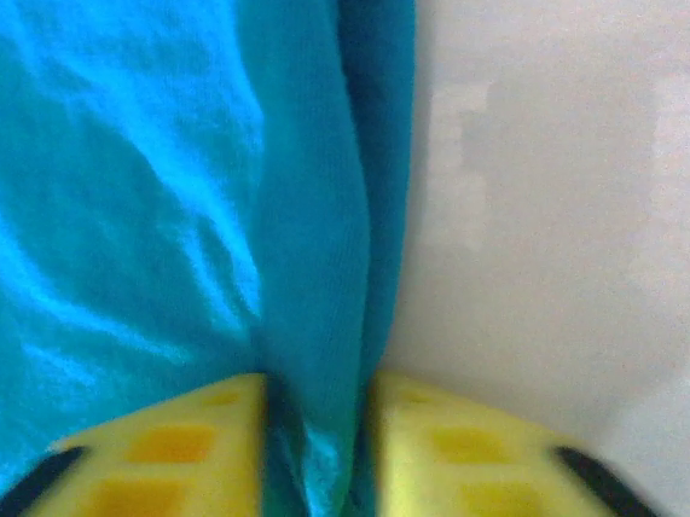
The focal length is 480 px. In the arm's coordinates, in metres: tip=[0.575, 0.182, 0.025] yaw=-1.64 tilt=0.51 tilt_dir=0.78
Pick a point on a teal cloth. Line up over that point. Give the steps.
Teal cloth: at (170, 117)
Spot straight below the gripper: (322, 396)
Gap right in the image: about -0.032 m
Gap up in the image: about 0.055 m
Image right, in the arm's axes = (cos(yaw), sin(yaw)) = (cos(-1.64), sin(-1.64)) = (-0.069, -0.998)
Image up, in the arm's axes = (-sin(yaw), cos(yaw)) = (0.998, -0.069)
Move = gap right * image right + gap up * image up = -0.032 * (-0.069, -0.998) + 0.055 * (0.998, -0.069) = (0.057, 0.028) m
Target = tip + move = (0.575, 0.182) + (0.057, 0.028) = (0.632, 0.210) m
Distance to move = sqrt(0.057^2 + 0.028^2) = 0.064 m
Lined up before the move (within 0.02 m)? 0.064 >= 0.02, so no
